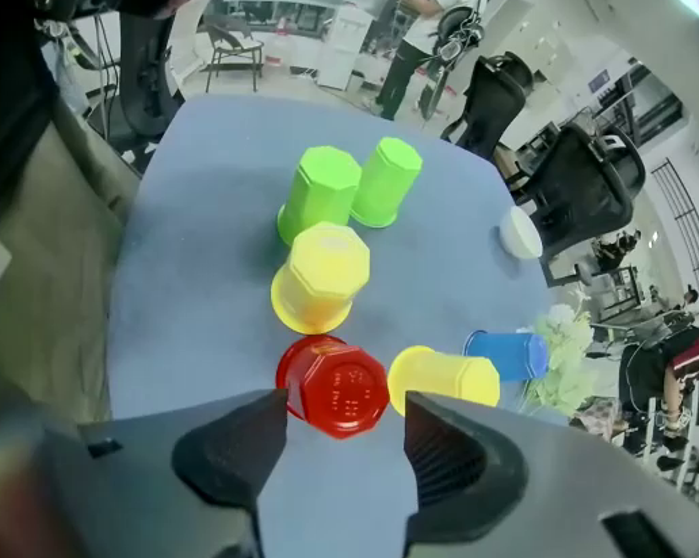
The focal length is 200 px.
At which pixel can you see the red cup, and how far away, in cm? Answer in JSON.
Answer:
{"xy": [336, 385], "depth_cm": 10.2}

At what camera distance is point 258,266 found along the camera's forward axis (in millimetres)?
179

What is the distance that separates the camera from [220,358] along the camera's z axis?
142 mm

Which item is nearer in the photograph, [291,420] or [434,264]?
[291,420]

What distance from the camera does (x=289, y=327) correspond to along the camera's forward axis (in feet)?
0.551

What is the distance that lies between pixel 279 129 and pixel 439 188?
26.3 centimetres

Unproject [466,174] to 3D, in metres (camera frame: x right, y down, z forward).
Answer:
(0.244, -0.224, 0.374)

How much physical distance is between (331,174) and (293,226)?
59 millimetres

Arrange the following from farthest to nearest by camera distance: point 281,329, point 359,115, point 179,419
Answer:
point 359,115, point 281,329, point 179,419

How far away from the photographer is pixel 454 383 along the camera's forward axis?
0.121m

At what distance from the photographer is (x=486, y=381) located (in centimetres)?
12.2

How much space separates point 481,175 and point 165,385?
24.59 inches

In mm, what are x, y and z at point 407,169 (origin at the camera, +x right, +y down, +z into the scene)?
(53, -101, 175)

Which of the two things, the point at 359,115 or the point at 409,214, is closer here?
the point at 409,214

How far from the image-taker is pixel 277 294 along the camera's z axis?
0.170 m

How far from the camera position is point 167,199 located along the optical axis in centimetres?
16.8

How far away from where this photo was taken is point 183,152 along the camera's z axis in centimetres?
19.1

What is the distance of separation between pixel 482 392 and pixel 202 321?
0.226 m
